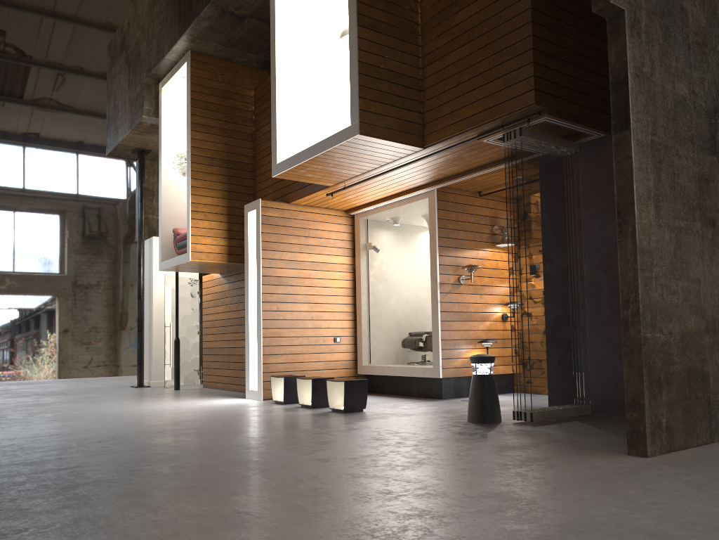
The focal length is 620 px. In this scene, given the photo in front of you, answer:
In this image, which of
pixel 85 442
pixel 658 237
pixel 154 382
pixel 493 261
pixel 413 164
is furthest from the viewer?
pixel 154 382

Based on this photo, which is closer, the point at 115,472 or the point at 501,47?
the point at 115,472

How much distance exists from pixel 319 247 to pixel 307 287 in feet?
2.28

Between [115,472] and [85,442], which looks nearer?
[115,472]

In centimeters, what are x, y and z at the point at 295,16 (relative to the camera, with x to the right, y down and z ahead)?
(-87, -389, 851)

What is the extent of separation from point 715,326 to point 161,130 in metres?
9.75

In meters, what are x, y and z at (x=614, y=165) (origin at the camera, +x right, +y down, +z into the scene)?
(1.87, -0.99, 4.56)

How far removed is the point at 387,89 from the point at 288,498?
500 cm

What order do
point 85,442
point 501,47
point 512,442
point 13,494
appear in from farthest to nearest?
point 501,47
point 85,442
point 512,442
point 13,494

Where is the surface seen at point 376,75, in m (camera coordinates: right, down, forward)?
(0.19, -2.49, 6.88)

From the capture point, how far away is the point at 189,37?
391 inches

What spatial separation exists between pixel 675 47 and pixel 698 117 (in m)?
0.59

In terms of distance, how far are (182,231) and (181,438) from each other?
20.3 feet

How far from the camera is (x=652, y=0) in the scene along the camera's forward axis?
4.76 m

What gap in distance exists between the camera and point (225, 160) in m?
10.6

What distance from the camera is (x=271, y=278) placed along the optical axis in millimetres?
9593

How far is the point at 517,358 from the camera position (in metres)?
6.32

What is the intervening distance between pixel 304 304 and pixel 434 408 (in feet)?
9.98

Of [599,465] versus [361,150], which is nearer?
[599,465]

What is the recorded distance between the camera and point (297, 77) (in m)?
8.46

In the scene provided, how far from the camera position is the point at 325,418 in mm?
7023

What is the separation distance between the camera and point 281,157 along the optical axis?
824 cm

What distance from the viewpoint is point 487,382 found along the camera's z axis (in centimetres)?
635
